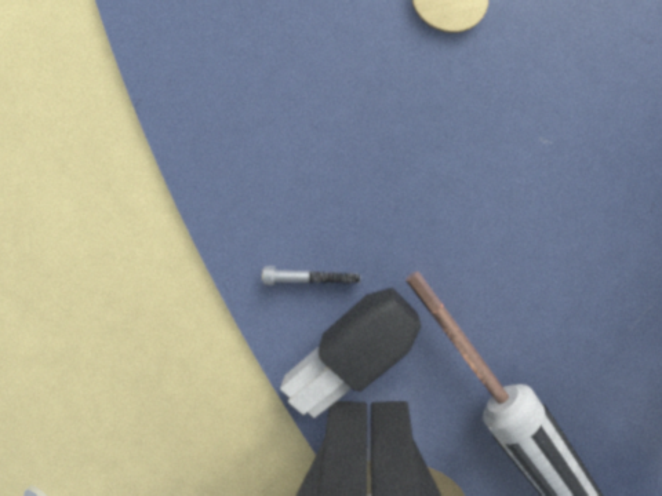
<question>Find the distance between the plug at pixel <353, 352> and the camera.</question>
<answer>roughly 9.5 cm</answer>
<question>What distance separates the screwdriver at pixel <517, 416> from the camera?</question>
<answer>roughly 9.5 cm</answer>
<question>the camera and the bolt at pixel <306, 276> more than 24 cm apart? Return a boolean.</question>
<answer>false</answer>
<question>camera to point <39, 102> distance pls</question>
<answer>roughly 10.5 cm</answer>
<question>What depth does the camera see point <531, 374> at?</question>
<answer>roughly 10.8 cm</answer>
